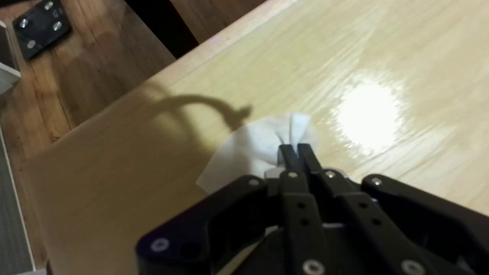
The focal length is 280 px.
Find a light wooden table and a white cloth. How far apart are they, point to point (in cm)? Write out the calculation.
Light wooden table: at (420, 46), depth ≈ 17.7 cm
White cloth: at (240, 152), depth ≈ 18.0 cm
Offset in the image plane ≈ 13.2 cm
Depth offset = 18.0 - 17.7 = 0.3 cm
Distance = sqrt(offset in the image plane^2 + depth offset^2) = sqrt(13.2^2 + 0.3^2) = 13.2 cm
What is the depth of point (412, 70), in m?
0.17
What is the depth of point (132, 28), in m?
1.26
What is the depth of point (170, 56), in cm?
116.6
